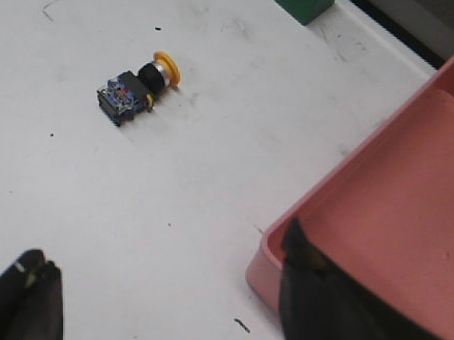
Q1. Would the gripper have to move left or right to meet the large salmon-pink plastic bin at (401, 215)? Use a full sentence.
A1. To center on the large salmon-pink plastic bin, the arm must translate right.

Q2. What's the approach-axis offset to the large salmon-pink plastic bin from the fingertips? Use a full sentence.
A2. To be level with the large salmon-pink plastic bin, the gripper must still advance 0.311 meters.

